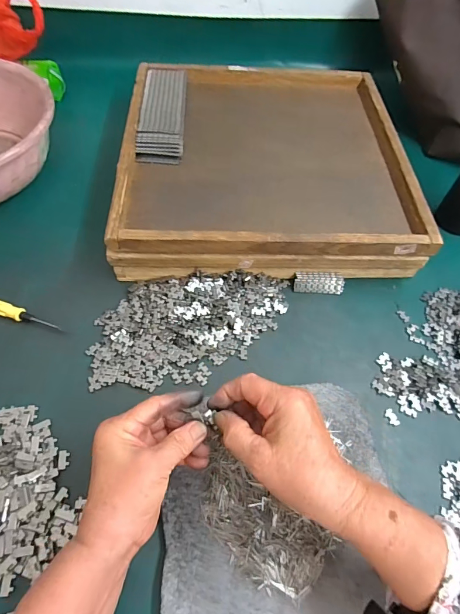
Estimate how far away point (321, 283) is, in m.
0.483
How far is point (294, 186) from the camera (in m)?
0.524
